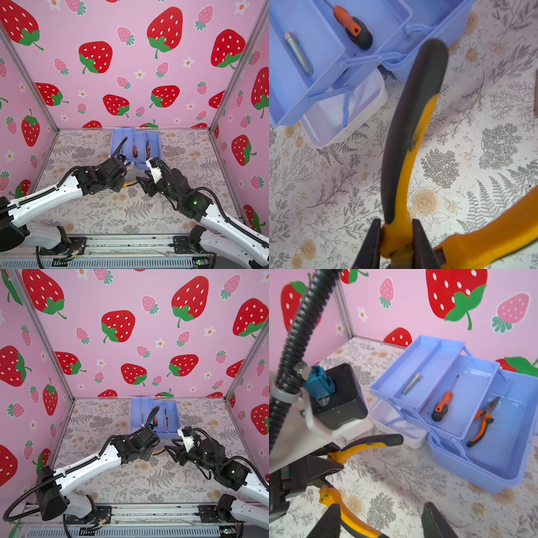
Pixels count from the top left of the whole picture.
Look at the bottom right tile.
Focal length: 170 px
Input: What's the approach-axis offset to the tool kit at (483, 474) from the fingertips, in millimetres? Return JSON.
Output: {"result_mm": 146}
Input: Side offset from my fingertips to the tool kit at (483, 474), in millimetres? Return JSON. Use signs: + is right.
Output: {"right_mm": 170}
